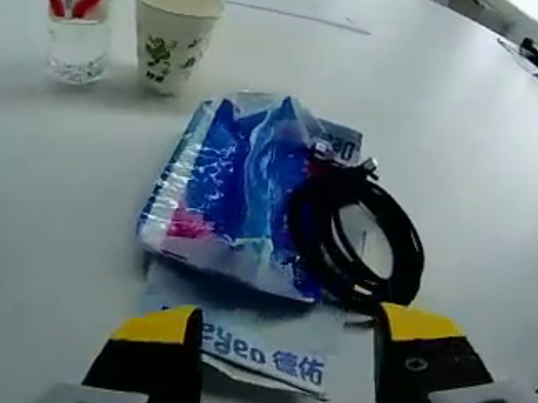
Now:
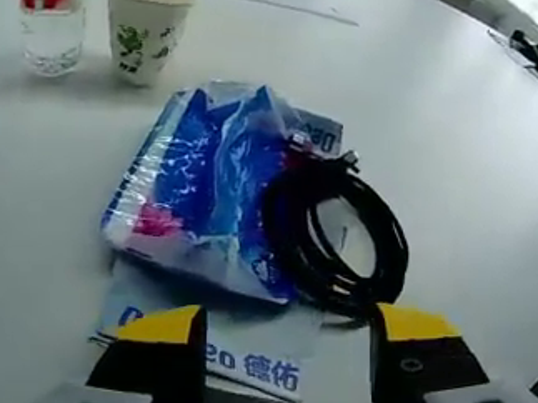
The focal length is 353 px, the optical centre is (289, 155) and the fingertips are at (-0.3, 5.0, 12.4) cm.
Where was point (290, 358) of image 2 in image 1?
[316, 354]
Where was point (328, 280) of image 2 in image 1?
[351, 280]
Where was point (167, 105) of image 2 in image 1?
[195, 114]
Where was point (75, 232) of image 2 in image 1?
[107, 236]
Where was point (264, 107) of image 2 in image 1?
[288, 117]
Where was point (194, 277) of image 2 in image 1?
[226, 277]
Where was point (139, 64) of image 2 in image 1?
[166, 73]
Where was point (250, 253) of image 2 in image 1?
[279, 255]
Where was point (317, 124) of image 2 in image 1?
[337, 133]
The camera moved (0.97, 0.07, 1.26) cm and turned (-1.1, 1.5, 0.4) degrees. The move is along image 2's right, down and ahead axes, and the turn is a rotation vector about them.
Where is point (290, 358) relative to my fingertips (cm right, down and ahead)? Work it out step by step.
Same point in image 1: (316, 354)
Lens distortion: too large to triangulate
Depth: about 15.6 cm
Right of the camera: about 0.1 cm
Down from the camera: about 10.2 cm
Offset = (right, down, depth) - fingertips = (0.1, 10.2, 15.6) - (-0.3, 5.0, 12.4) = (0.4, 5.2, 3.2) cm
Between the fingers? no
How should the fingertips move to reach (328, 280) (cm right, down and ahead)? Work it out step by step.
Same point in image 1: (351, 280)
Lens distortion: too large to triangulate
Depth: about 18.8 cm
Right of the camera: about 2.2 cm
Down from the camera: about 7.0 cm
Offset = (right, down, depth) - fingertips = (2.2, 7.0, 18.8) - (-0.3, 5.0, 12.4) = (2.5, 2.0, 6.4) cm
Between the fingers? no
